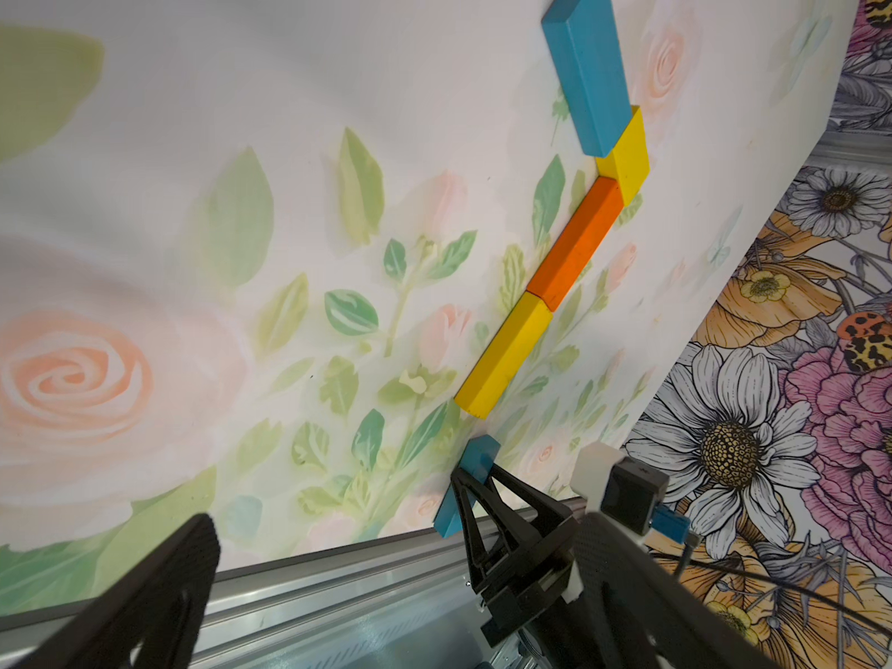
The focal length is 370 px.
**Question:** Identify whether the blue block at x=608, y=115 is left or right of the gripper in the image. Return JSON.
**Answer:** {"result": "right"}

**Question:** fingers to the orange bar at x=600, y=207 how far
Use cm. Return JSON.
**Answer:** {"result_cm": 23.7}

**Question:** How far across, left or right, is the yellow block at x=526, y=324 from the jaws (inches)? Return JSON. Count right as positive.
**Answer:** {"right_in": 3.3}

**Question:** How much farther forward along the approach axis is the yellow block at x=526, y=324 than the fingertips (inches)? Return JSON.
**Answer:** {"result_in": 6.4}

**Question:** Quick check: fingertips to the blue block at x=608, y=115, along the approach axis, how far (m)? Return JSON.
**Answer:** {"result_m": 0.177}

